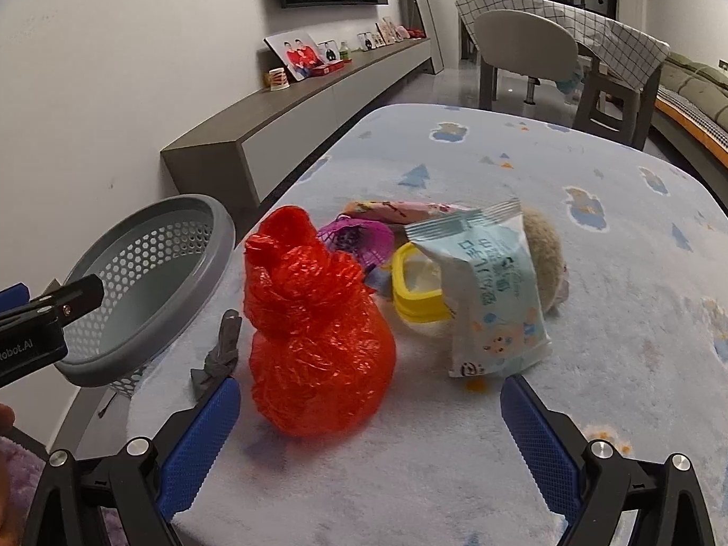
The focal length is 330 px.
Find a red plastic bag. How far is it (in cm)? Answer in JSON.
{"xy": [316, 331], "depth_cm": 15.0}
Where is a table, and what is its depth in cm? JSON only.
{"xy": [634, 411], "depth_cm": 15.8}
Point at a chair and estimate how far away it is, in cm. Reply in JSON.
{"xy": [528, 48], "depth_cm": 71.6}
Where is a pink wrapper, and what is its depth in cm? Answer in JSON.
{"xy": [406, 208], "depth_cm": 26.4}
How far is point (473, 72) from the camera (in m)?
2.722
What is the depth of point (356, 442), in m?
0.175
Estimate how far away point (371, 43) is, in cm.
160.7
